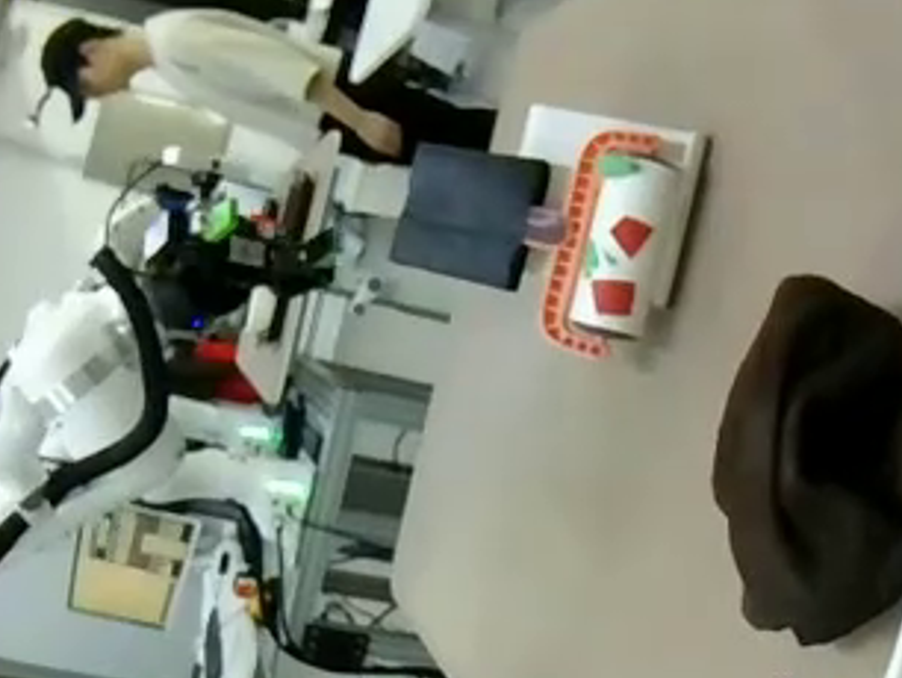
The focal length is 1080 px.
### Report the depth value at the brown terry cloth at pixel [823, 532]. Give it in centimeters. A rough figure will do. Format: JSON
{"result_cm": 38}

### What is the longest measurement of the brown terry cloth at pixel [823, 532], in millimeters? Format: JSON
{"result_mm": 142}

